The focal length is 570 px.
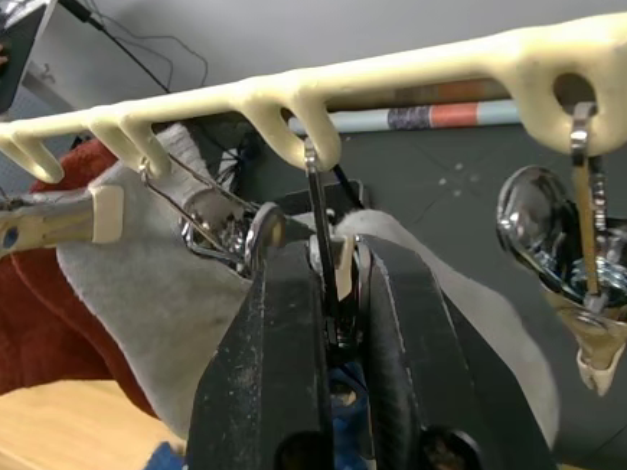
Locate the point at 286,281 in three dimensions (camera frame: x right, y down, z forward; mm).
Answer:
(-4, 7, 81)

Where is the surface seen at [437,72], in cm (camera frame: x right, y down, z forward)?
(1.9, -2.5, 8.5)

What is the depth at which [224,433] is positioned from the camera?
0.063 meters

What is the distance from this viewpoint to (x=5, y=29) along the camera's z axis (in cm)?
97.8

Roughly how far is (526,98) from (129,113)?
0.075 metres

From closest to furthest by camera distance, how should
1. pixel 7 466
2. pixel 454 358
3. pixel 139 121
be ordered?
pixel 454 358 → pixel 139 121 → pixel 7 466

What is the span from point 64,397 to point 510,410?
1.512 feet

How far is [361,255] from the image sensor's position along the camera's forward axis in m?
0.092

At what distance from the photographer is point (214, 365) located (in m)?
0.072

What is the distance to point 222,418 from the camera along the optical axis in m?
0.064

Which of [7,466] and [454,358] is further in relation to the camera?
[7,466]

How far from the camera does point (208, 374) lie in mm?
71

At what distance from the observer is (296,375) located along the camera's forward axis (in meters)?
0.065

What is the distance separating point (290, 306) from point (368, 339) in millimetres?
14

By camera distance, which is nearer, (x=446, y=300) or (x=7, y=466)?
(x=446, y=300)

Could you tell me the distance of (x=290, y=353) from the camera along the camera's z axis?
68mm

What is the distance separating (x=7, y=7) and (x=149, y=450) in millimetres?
985

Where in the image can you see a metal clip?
[603,251]
